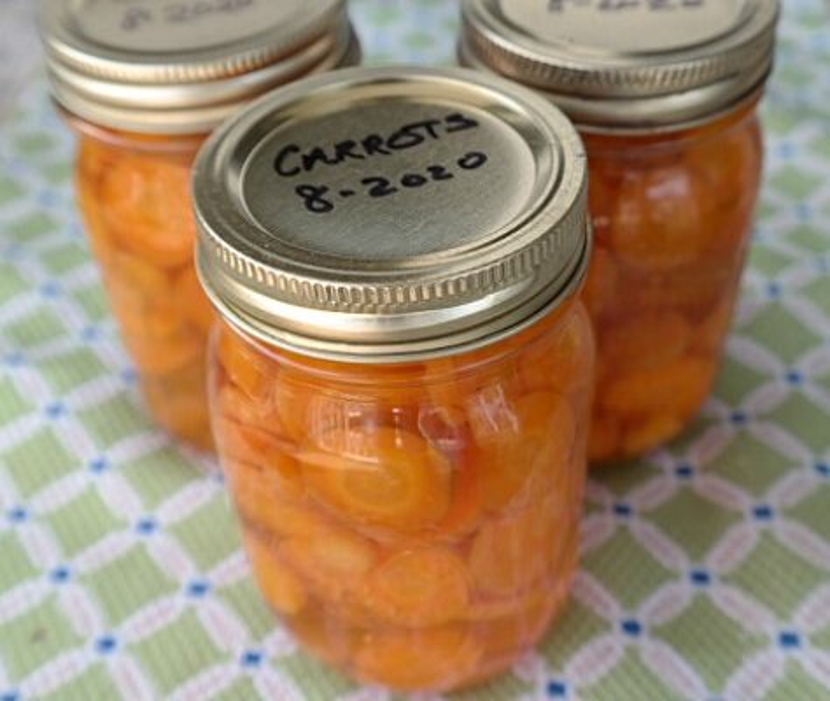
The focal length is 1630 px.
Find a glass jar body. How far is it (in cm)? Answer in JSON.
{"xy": [410, 498], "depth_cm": 33.1}
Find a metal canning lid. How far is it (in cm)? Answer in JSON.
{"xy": [393, 212], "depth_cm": 32.7}
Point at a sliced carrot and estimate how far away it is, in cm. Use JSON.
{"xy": [379, 477], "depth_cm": 33.0}
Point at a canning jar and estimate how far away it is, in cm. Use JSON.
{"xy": [400, 363], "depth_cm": 31.3}
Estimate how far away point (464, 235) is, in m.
0.320
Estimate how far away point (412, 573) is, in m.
0.345
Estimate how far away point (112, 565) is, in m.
0.410
